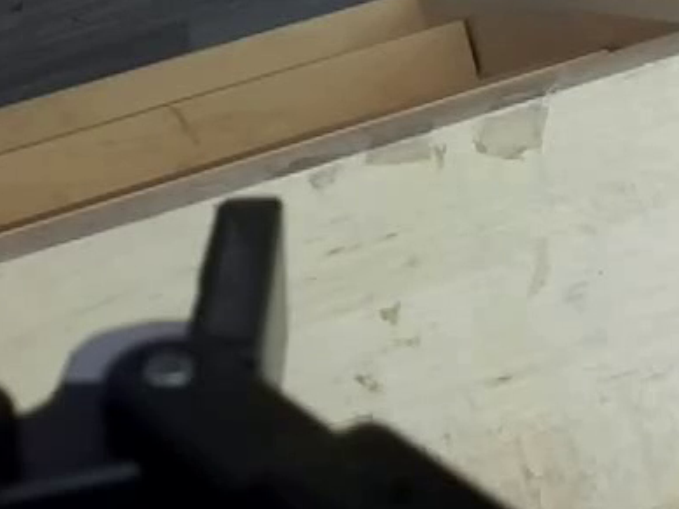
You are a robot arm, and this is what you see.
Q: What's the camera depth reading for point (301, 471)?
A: 3.8 inches.
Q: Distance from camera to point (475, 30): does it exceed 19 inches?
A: Yes.
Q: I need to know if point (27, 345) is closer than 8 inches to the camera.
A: No.
